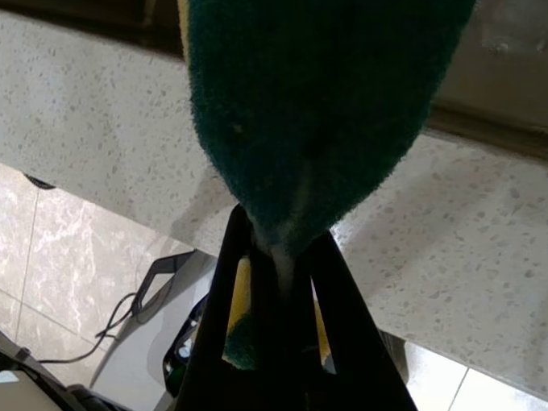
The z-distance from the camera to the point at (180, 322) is 1050 mm.
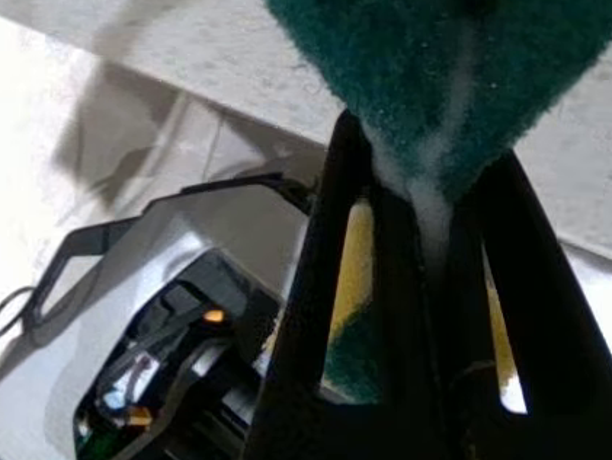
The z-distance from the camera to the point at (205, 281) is 1068 mm.
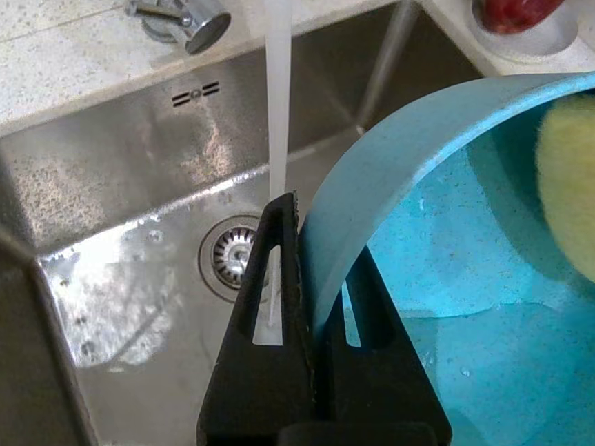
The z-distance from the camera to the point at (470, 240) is 159 mm.
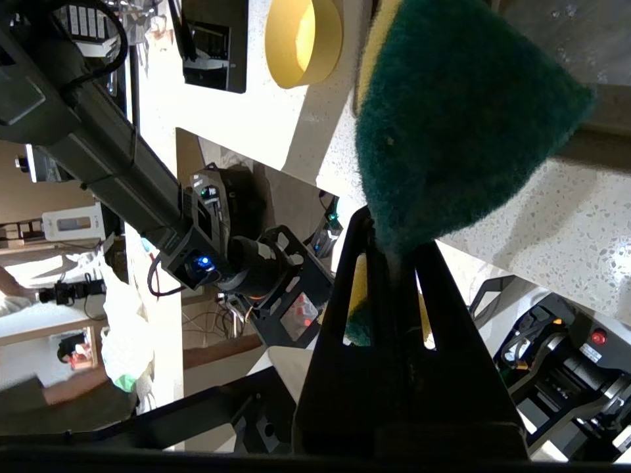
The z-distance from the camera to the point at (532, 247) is 329 mm.
